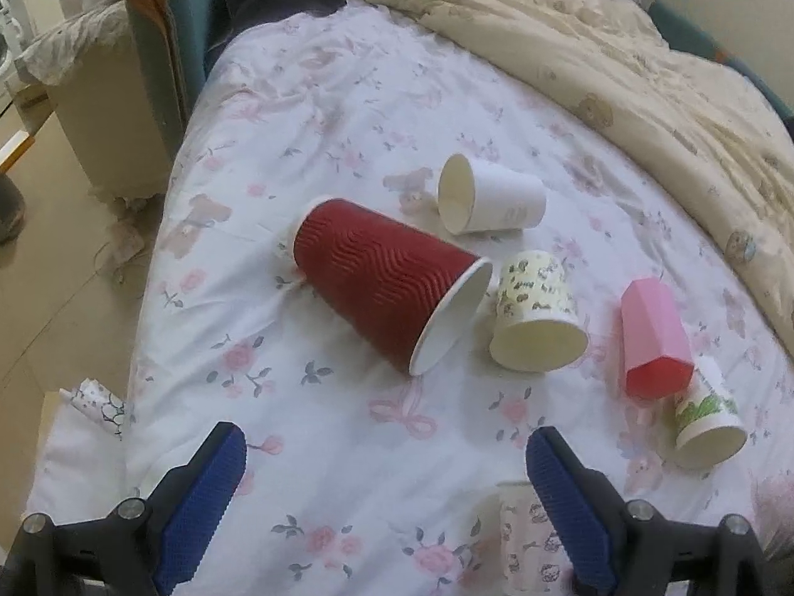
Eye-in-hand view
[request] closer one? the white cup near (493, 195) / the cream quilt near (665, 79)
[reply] The white cup.
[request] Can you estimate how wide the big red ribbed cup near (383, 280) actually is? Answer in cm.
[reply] 7.7cm.
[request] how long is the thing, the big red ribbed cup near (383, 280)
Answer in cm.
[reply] 13.9cm.
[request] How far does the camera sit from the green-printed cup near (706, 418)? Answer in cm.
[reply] 22.0cm.
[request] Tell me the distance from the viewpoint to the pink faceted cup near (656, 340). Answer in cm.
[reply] 25.0cm.
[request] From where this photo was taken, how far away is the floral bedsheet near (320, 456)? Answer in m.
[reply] 0.223m.
